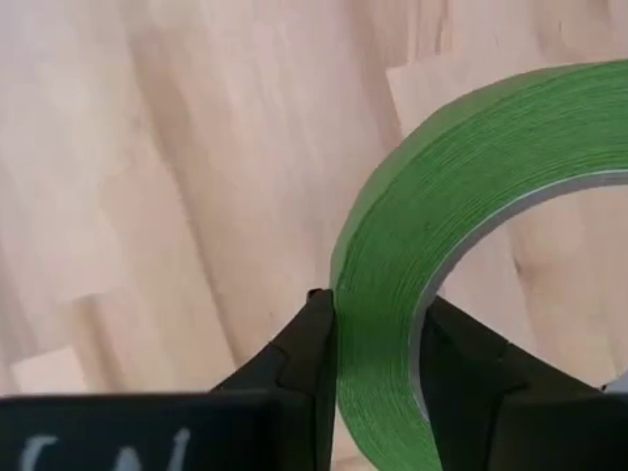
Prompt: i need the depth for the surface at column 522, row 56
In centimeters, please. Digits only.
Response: 24.6

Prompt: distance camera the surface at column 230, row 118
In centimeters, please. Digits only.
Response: 25.6

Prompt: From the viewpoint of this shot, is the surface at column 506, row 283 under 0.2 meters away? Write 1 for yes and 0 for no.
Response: 0

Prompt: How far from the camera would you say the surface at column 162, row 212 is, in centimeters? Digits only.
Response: 26.2

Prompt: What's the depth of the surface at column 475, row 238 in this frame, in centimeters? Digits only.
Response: 8.6

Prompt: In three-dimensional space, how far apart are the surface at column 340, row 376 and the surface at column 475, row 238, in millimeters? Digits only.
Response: 43

